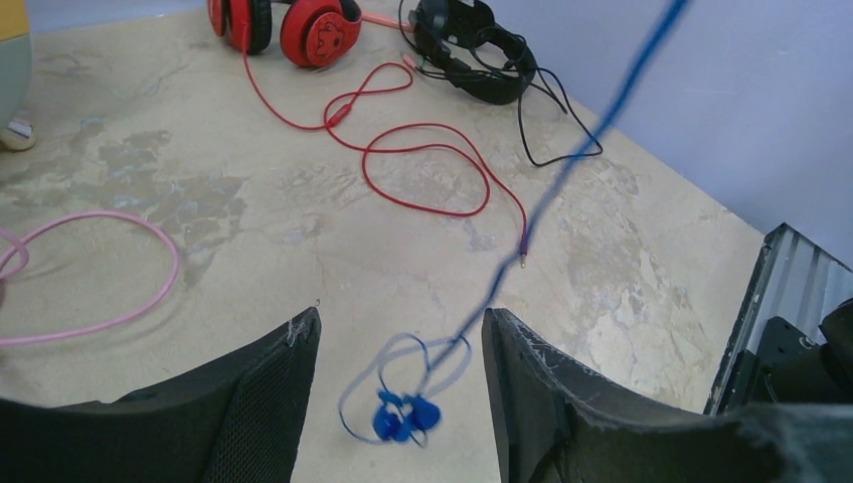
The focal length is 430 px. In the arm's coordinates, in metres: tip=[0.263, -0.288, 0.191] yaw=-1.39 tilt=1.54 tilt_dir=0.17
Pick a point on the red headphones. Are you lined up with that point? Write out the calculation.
Red headphones: pixel (321, 25)
Going straight down, the gripper lands at: (351, 458)
Error right in the picture ≈ -0.090 m
Error up in the picture ≈ 0.401 m
Picture right, in the arm's axes = (cos(yaw), sin(yaw)) = (cos(-1.39), sin(-1.39)) = (0.180, -0.984)
Picture up, in the arm's axes = (-sin(yaw), cos(yaw)) = (0.984, 0.180)
Move = error right × picture right + error up × picture up = -0.090 × (0.180, -0.984) + 0.401 × (0.984, 0.180) = (0.378, 0.161) m
New position = tip + move = (0.263, -0.288) + (0.378, 0.161) = (0.641, -0.127) m
Distance to move = √(0.378² + 0.161²) = 0.411 m
Lined up (within 0.02 m)? 0.411 ≥ 0.02, so no
